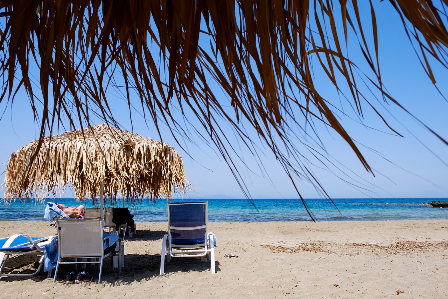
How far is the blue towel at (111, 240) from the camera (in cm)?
453.9
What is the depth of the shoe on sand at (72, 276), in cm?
416.0
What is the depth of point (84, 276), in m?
4.172
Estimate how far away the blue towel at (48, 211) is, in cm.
584.8
